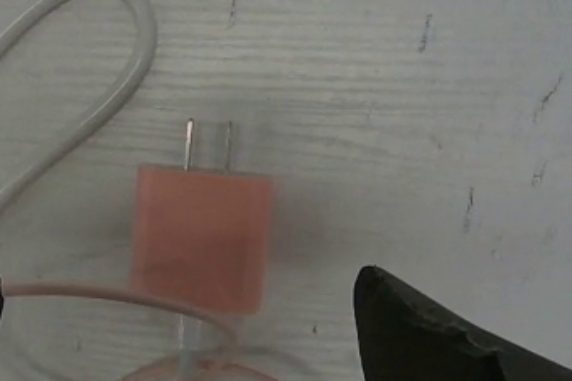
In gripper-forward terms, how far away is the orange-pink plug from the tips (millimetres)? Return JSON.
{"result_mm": 43}
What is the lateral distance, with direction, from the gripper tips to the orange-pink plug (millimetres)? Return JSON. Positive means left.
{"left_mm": -5}
